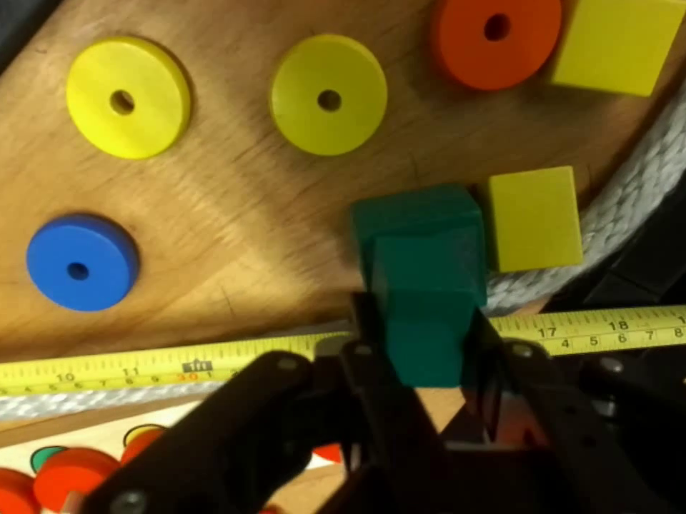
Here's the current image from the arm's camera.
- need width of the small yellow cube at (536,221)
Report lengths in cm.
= 2.8
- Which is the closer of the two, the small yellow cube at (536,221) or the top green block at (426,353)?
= top green block
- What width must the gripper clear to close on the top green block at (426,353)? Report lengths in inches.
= 1.0
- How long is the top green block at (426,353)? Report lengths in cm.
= 4.4
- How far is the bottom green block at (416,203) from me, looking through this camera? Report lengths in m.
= 0.177
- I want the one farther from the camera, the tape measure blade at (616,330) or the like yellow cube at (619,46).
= tape measure blade
